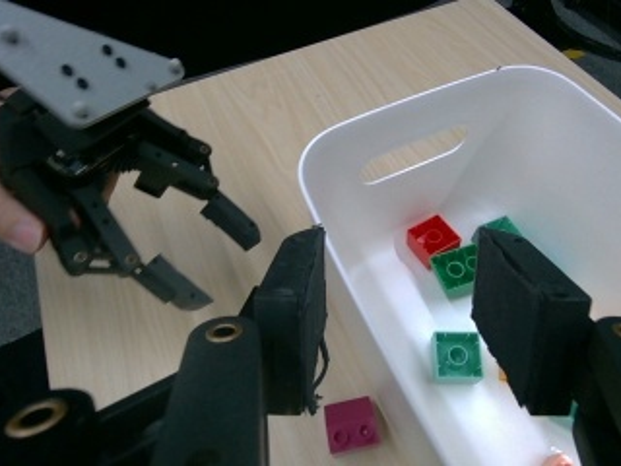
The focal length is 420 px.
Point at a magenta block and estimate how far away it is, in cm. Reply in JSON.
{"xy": [352, 428], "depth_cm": 26.1}
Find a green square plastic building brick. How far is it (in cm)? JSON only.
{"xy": [455, 344], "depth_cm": 29.5}
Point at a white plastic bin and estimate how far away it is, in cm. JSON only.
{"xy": [552, 166], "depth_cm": 29.1}
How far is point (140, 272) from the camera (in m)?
0.223
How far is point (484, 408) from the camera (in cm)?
29.1
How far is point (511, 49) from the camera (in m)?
0.513
